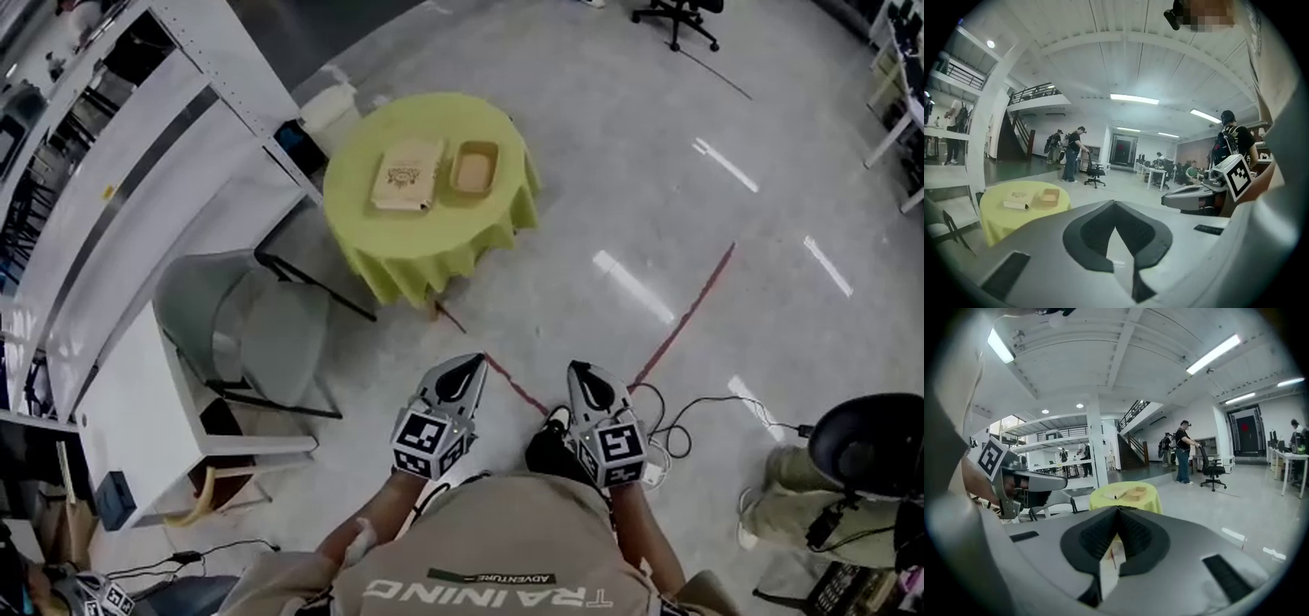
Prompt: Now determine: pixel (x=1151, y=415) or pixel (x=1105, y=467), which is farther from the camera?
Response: Pixel (x=1151, y=415)

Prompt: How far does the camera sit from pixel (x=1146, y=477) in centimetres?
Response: 256 cm

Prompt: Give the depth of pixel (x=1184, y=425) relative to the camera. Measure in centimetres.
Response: 214 cm

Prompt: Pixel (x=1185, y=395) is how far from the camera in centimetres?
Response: 228 cm

